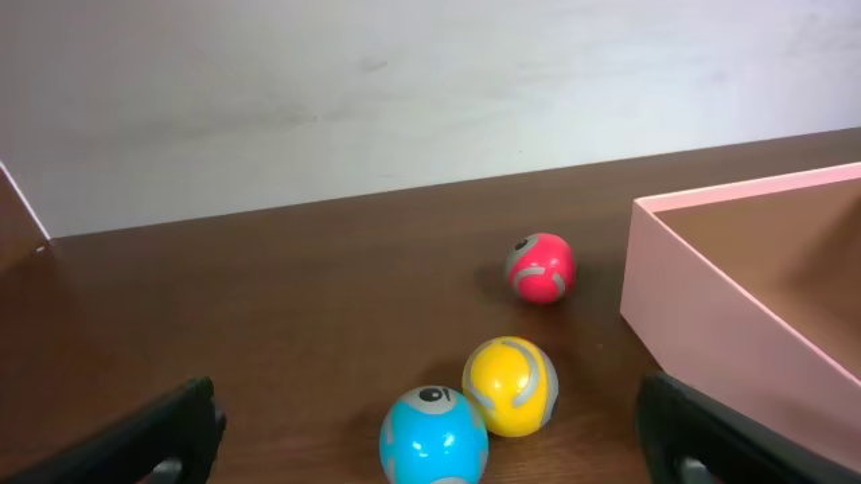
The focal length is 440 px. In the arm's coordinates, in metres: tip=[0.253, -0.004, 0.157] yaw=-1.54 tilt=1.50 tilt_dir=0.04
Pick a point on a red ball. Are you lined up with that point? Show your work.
Red ball: pixel (540, 264)
Spot straight below the gripper: below the picture
Gap right in the picture ≈ 0.070 m
Gap up in the picture ≈ 0.229 m
Picture right, in the arm's axes = (cos(yaw), sin(yaw)) = (cos(-1.54), sin(-1.54)) = (0.031, -1.000)
Picture up, in the arm's axes = (-sin(yaw), cos(yaw)) = (1.000, 0.031)
Move = gap right · picture right + gap up · picture up = 0.070 · (0.031, -1.000) + 0.229 · (1.000, 0.031) = (0.231, -0.063) m
Target = tip + move = (0.253, -0.004) + (0.231, -0.063) = (0.484, -0.067) m
Length of the move = √(0.231² + (-0.063)²) = 0.239 m
Lined up (within 0.02 m)? 0.239 ≥ 0.02, so no
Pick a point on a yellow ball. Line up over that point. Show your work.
Yellow ball: pixel (509, 371)
Spot straight below the gripper: below the picture
Gap right in the picture ≈ 0.030 m
Gap up in the picture ≈ 0.115 m
Picture right, in the arm's axes = (cos(yaw), sin(yaw)) = (cos(-1.54), sin(-1.54)) = (0.031, -1.000)
Picture up, in the arm's axes = (-sin(yaw), cos(yaw)) = (1.000, 0.031)
Move = gap right · picture right + gap up · picture up = 0.030 · (0.031, -1.000) + 0.115 · (1.000, 0.031) = (0.116, -0.026) m
Target = tip + move = (0.253, -0.004) + (0.116, -0.026) = (0.369, -0.030) m
Length of the move = √(0.116² + (-0.026)²) = 0.119 m
Lined up to begin with (within 0.02 m)? 0.119 ≥ 0.02, so no
